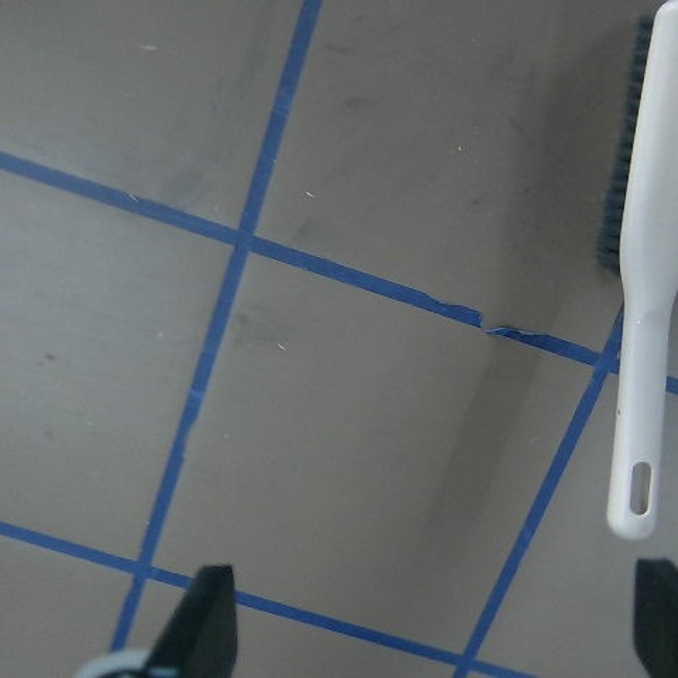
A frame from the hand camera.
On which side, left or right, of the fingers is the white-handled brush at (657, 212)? right
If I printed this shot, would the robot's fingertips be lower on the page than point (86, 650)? no
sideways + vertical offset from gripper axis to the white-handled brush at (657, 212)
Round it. 13cm right / 10cm up
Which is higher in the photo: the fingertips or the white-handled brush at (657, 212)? the white-handled brush at (657, 212)
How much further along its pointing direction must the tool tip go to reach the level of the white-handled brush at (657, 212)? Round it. about 19cm
